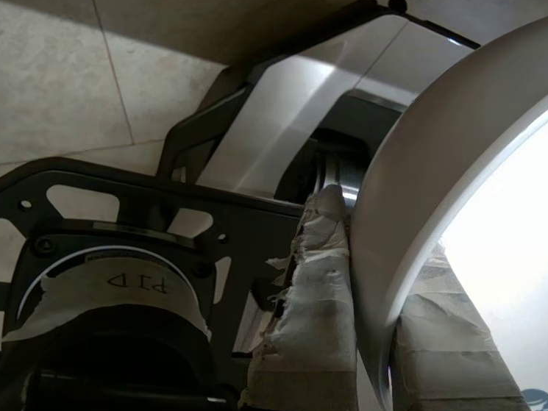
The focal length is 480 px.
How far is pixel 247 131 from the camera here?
55.8 centimetres

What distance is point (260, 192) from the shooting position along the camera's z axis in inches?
22.75

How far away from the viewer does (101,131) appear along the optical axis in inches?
29.69

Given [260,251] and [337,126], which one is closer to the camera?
[260,251]

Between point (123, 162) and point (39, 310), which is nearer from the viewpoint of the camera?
point (39, 310)

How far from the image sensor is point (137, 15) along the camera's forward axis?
689 mm

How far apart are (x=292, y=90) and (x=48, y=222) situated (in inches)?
13.68

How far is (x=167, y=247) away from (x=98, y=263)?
0.036m

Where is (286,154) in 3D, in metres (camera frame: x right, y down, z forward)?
(0.016, -0.059, 0.564)

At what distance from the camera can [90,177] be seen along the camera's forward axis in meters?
0.256

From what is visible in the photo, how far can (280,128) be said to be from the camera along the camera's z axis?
0.552 meters

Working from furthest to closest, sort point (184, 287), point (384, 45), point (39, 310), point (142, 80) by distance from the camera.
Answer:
point (142, 80) → point (384, 45) → point (184, 287) → point (39, 310)

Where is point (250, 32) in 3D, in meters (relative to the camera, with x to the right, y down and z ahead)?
(-0.033, -0.255, 0.727)

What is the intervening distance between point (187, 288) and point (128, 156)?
0.580 meters

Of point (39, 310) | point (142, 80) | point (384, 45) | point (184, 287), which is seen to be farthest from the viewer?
point (142, 80)

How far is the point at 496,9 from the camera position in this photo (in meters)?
0.775

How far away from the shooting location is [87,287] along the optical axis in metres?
0.203

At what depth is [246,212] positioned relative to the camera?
0.908 feet

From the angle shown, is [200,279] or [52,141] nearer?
[200,279]

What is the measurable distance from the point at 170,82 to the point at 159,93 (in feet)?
0.075

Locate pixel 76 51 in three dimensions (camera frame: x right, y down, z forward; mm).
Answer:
(-270, -211, 695)

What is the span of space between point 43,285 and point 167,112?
0.568 metres

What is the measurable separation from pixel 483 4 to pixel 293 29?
1.053 ft
